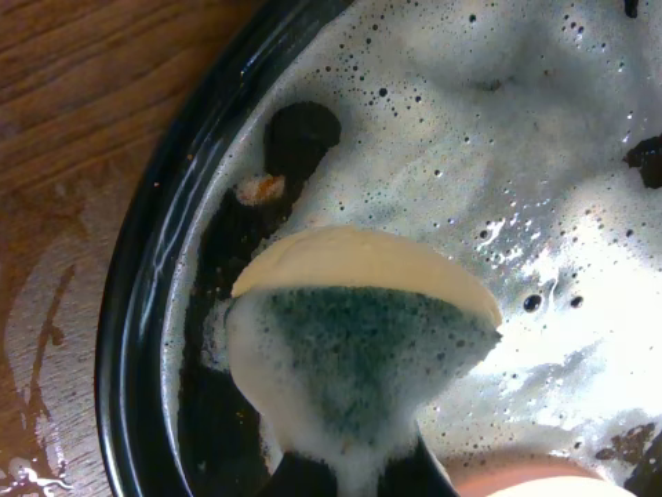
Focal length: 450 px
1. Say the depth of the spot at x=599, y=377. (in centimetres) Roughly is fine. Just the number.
19
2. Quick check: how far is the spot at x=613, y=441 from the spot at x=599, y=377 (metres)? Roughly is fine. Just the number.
0.04
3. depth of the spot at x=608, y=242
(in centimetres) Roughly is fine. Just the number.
17
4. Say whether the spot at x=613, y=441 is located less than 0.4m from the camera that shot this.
yes
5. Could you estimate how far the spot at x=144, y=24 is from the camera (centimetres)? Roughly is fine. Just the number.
12
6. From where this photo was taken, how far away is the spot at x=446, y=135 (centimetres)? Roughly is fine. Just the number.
15
